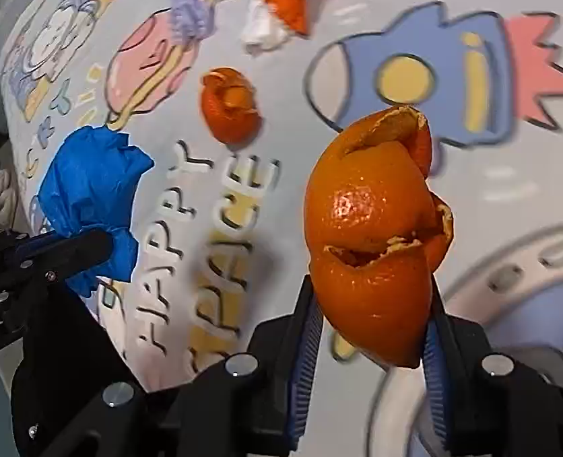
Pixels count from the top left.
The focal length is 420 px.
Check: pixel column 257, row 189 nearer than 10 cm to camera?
No.
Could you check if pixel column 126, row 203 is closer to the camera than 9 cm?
No.
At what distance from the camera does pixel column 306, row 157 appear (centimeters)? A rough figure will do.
30
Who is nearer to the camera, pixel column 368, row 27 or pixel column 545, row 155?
pixel column 545, row 155
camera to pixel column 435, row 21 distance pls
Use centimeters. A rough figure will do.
27
